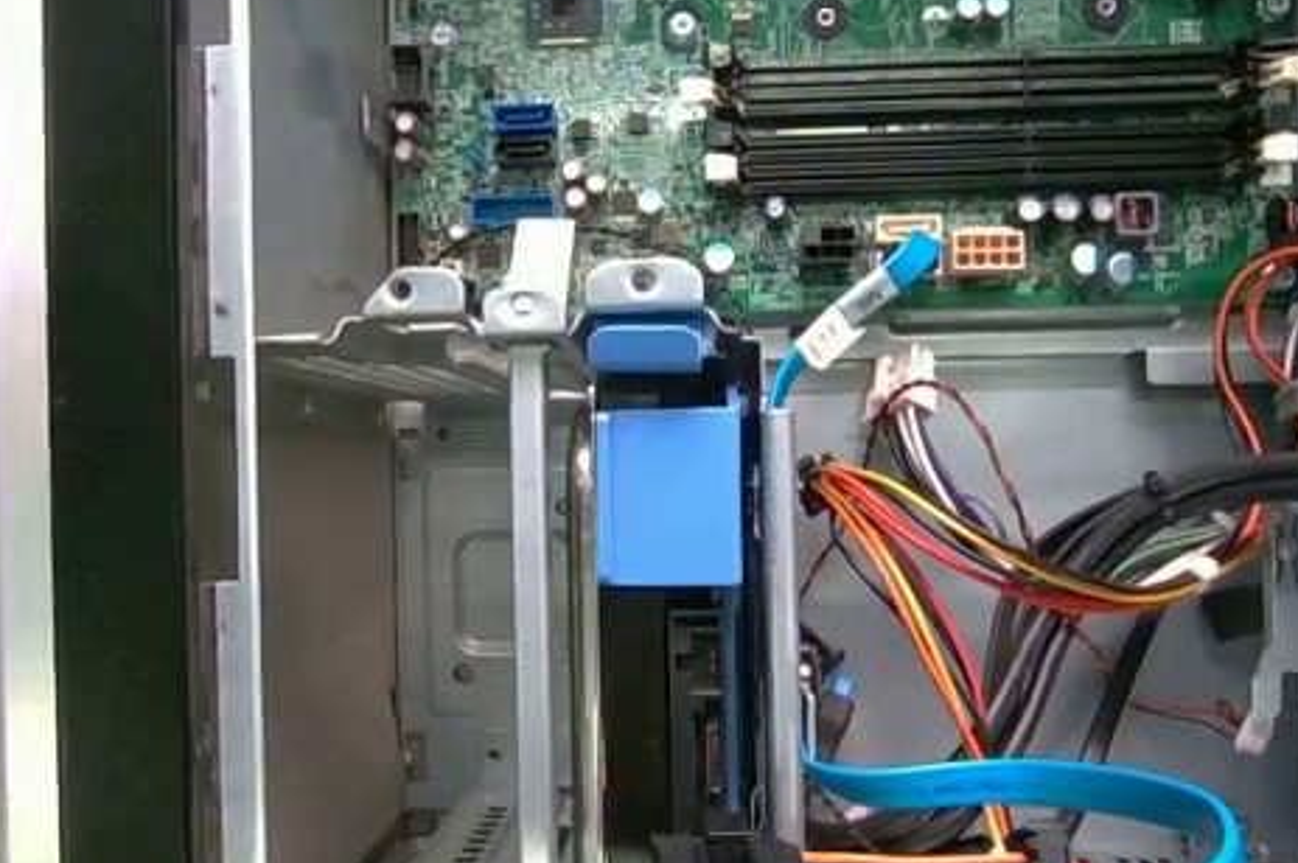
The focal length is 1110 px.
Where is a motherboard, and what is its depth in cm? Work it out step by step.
Position in the image: (758, 26)
Opposite edges: (393, 47), (1293, 47)
Span in pixels = 1293 - 393 = 900 px
Real span ≈ 23.8 cm
Depth = focal length × real span / span in pixels = 1110 × 23.8 / 900 = 29.4 cm
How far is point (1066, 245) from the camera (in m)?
0.30
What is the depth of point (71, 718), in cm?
15.3
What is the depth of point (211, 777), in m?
0.16
